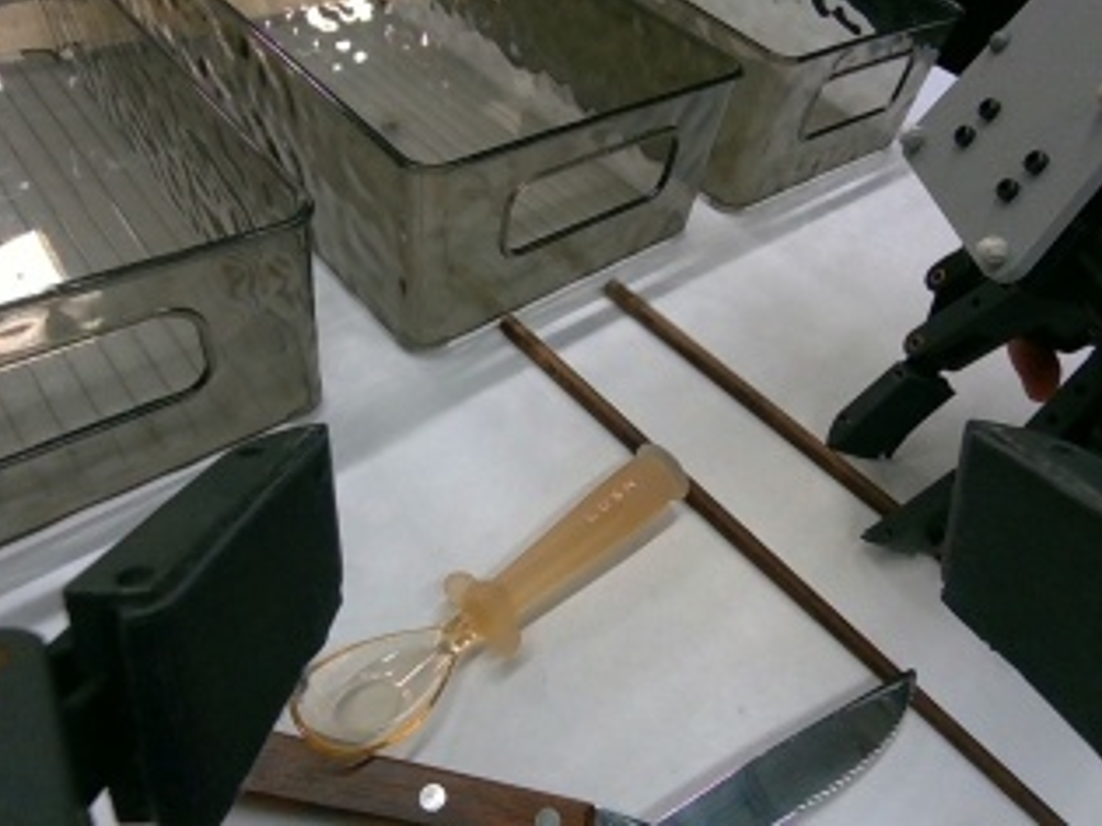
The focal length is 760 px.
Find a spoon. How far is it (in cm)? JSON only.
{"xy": [369, 691], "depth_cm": 19.1}
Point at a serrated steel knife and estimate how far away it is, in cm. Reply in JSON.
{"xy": [788, 782], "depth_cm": 19.0}
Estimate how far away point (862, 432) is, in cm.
26.2
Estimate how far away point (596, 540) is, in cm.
22.3
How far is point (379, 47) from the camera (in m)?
0.404
